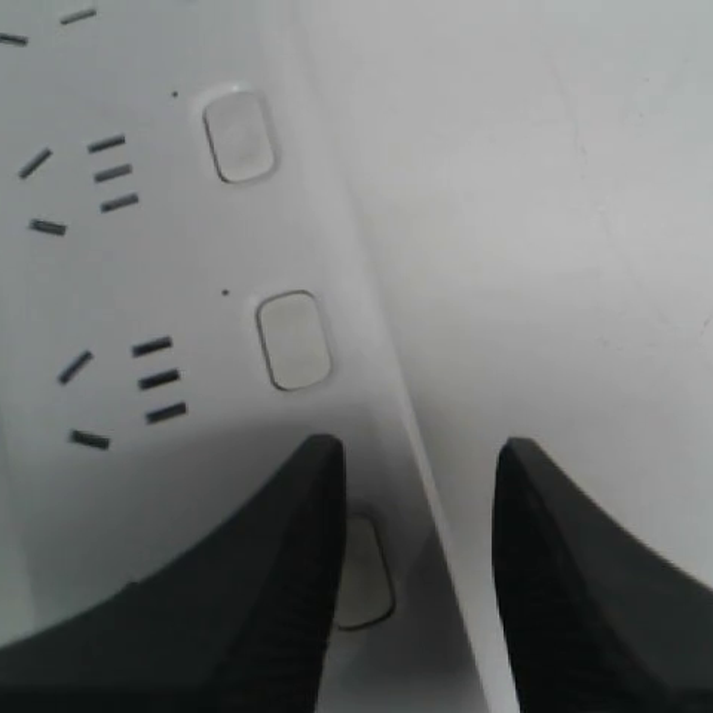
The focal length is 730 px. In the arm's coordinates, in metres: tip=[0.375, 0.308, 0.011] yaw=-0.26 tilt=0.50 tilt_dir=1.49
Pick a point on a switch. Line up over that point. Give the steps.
Switch: at (367, 572)
Spot straight below the gripper: (420, 528)
Error right in the image ≈ -0.009 m
Error up in the image ≈ -0.008 m
Image right, in the arm's axes = (cos(yaw), sin(yaw)) = (cos(-0.26), sin(-0.26)) = (0.966, -0.257)
Image up, in the arm's axes = (-sin(yaw), cos(yaw)) = (0.257, 0.966)
Move = error right * image right + error up * image up = -0.009 * (0.966, -0.257) + (-0.008) * (0.257, 0.966) = (-0.011, -0.005) m
Goal = tip + move = (0.375, 0.308) + (-0.011, -0.005) = (0.364, 0.303) m
Length of the move = sqrt((-0.011)^2 + (-0.005)^2) = 0.012 m
Lined up before moving (within 0.02 m)? 0.012 < 0.02, so yes
